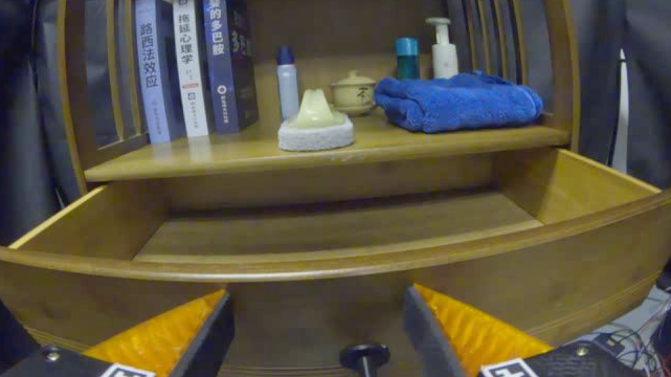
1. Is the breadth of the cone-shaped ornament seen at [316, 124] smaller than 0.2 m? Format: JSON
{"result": true}
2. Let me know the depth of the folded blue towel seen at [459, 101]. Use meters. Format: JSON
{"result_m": 0.349}
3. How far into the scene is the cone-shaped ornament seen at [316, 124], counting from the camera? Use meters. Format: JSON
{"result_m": 0.322}
